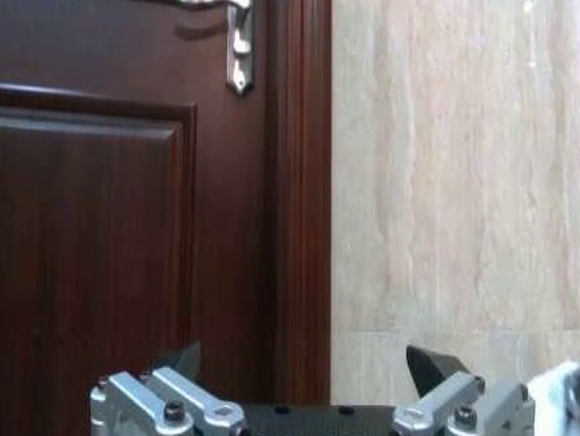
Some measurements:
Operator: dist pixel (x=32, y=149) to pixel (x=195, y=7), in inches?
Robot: About 11.8 inches, straight-line.
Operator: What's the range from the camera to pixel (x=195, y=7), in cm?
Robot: Its depth is about 70.4 centimeters.
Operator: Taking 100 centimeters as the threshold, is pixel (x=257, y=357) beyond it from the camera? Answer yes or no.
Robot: No.
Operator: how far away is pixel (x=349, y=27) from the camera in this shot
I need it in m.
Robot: It's roughly 0.660 meters from the lens.
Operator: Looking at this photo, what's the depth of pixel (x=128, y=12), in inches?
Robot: Its depth is about 26.8 inches.
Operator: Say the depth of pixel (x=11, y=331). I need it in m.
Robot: I'd say 0.614 meters.
